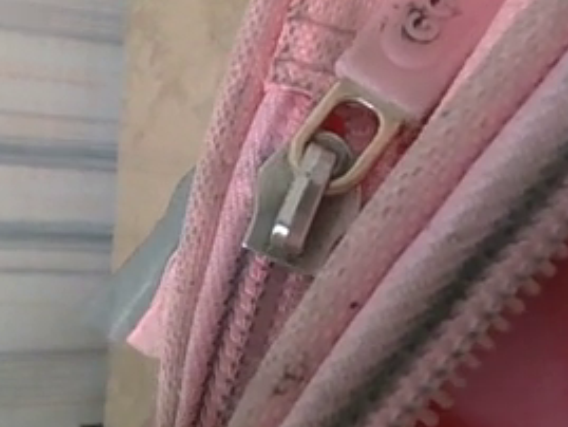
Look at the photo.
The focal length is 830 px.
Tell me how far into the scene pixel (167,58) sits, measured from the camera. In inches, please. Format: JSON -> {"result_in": 23.8}
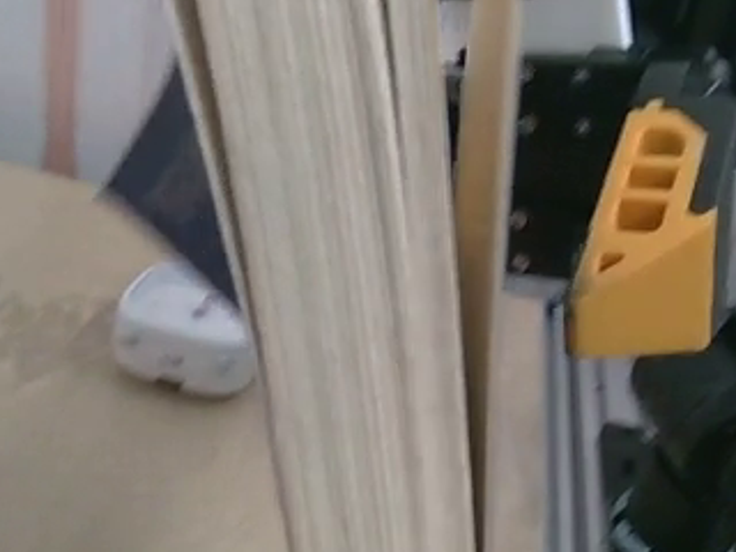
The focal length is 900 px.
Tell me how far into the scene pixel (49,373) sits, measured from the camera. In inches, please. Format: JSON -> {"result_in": 21.8}
